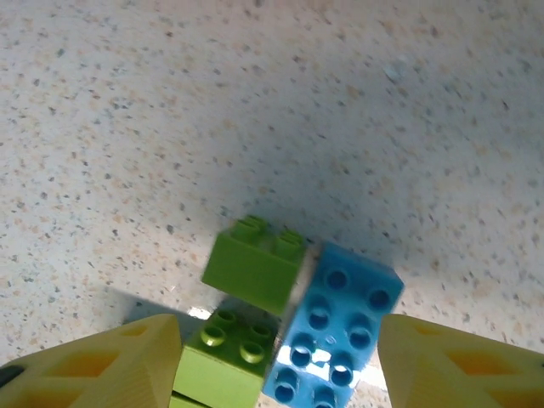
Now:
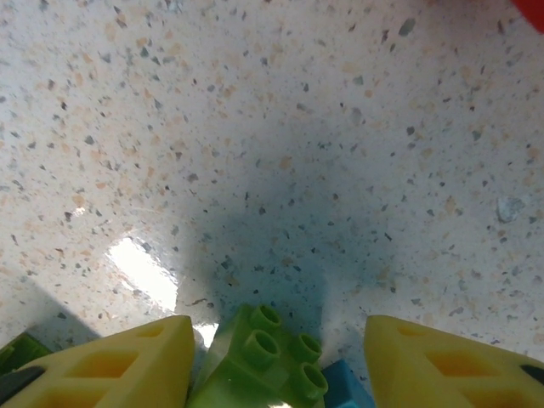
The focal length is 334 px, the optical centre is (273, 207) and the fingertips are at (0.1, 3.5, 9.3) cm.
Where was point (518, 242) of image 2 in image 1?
[417, 90]
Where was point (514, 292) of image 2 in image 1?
[439, 128]
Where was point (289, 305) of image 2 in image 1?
[280, 220]
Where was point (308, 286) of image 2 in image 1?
[287, 200]
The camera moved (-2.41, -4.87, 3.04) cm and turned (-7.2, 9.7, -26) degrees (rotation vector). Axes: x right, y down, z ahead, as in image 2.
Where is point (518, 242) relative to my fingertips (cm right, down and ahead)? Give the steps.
Same point in image 1: (417, 90)
Lens distortion: small
Corrected for the turn = (417, 90) rotated by (7.2, -9.7, 26) degrees = (404, 114)
Disparity in y = 114 - 242 = -128 px
Pixels from centre = 114 - 207 = -93 px
Depth = (focal length * move down - pixels from centre * move ahead) / disparity = (334 * (-4.87) - (-93) * 3.04) / (-128) = (-1626.58 - (-282.72)) / (-128) = -1343.86 / (-128) = 10.5 cm
Right of the camera = (x - centre x) * depth / focal length = (518 - 273) * 10.5 / 334 = 7.7 cm
Down from the camera = (y - centre y) * depth / focal length = (242 - 207) * 10.5 / 334 = 1.1 cm
Offset = (right, down, depth) - fingertips = (7.7, 1.1, 10.5) - (0.1, 3.5, 9.3) = (7.6, -2.4, 1.2) cm
Would the fingertips close on that exact spot? no
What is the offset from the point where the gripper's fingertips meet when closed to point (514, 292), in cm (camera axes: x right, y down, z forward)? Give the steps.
Same point in image 1: (439, 128)
Lens distortion: small
Corrected for the turn = (439, 128) rotated by (7.2, -9.7, 26) degrees = (403, 157)
Disparity in y = 157 - 292 = -135 px
Pixels from centre = 157 - 207 = -50 px
Depth = (focal length * move down - pixels from centre * move ahead) / disparity = (334 * (-4.87) - (-50) * 3.04) / (-135) = (-1626.58 - (-152)) / (-135) = -1474.58 / (-135) = 10.9 cm
Right of the camera ~ 8.0 cm
Down from the camera ~ 2.9 cm
Offset = (right, down, depth) - fingertips = (8.0, 2.9, 10.9) - (0.1, 3.5, 9.3) = (7.9, -0.6, 1.6) cm
Would the fingertips close on that exact spot? no
